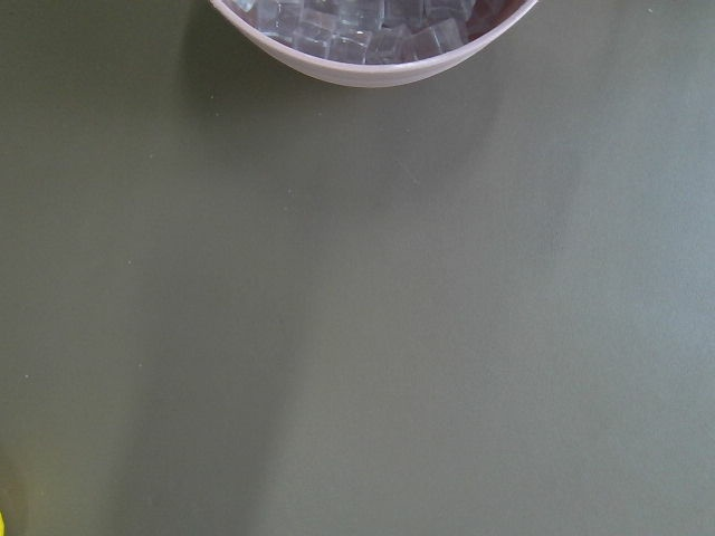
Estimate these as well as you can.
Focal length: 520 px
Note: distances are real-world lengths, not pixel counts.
- range the point at (129, 295) to the point at (499, 316): 233 mm
- the point at (499, 316) observed depth: 325 mm
- depth to the point at (661, 194): 327 mm
- the point at (129, 295) depth (from camera): 324 mm
- camera depth of the point at (232, 69): 328 mm
- measured depth of the point at (311, 261): 325 mm
